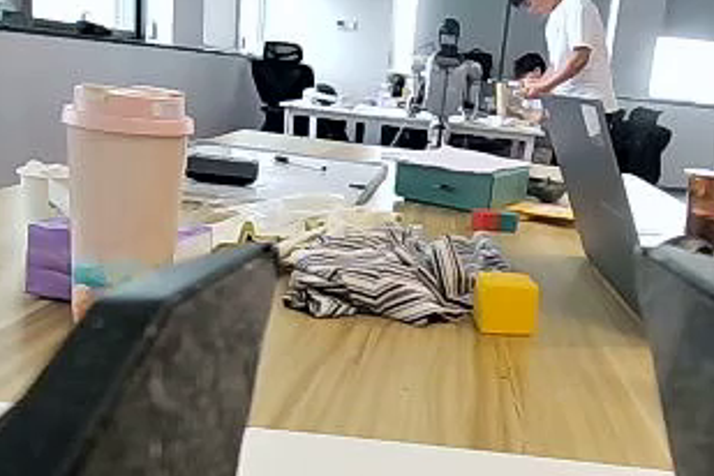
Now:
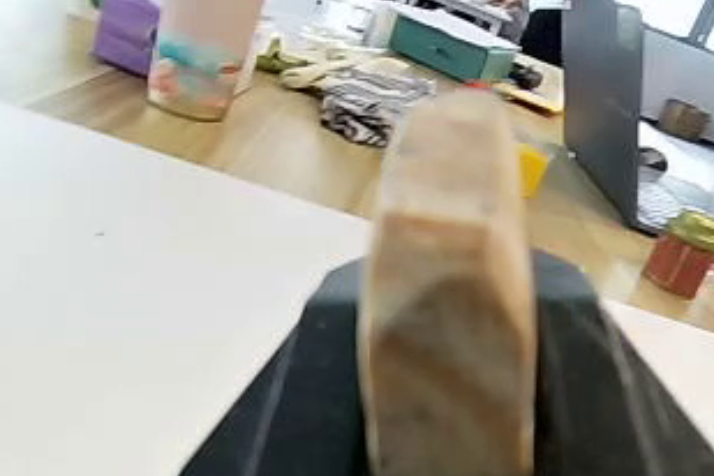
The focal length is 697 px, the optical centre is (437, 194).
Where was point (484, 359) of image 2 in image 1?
out of view
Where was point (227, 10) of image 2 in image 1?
[142, 215]
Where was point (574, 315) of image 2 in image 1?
on the gripper
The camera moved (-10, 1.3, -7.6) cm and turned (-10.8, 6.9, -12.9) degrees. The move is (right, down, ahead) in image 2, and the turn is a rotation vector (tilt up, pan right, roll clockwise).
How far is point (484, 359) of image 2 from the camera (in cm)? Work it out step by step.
In image 1: out of view, so can't triangulate
Depth by eye ≈ 5.8 cm
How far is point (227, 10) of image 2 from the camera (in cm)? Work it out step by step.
In image 1: (142, 215)
Lens distortion: small
Without the rotation = (142, 215) rotated by (10.8, -6.9, 12.9) degrees = (48, -2)
Shift in x = 48 - 227 = -179 px
Pixels from centre = 48 - 437 = -389 px
Depth = (focal length · move right - pixels from centre · move ahead) / shift = (697 · (-10) - (-389) · (-7.6)) / (-179) = (-6970 - 2956.4) / (-179) = -9926.4 / (-179) = 55.5 cm
